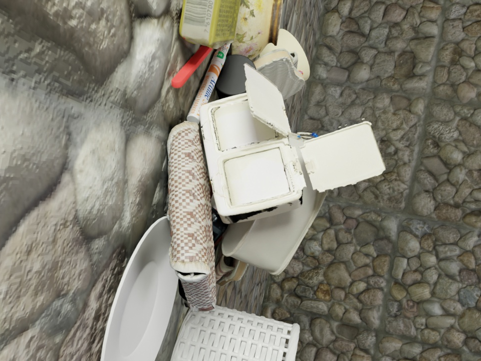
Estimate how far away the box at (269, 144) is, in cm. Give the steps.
Edges: (209, 177), (371, 123)
True size ≈ 17.8 cm
Size in the image = √((371 - 209)² + (177 - 123)²) = 171 px
Focal length ≈ 460 px
Depth = focal length × true size / size in the image = 460 × 17.8 / 171 = 47.9 cm
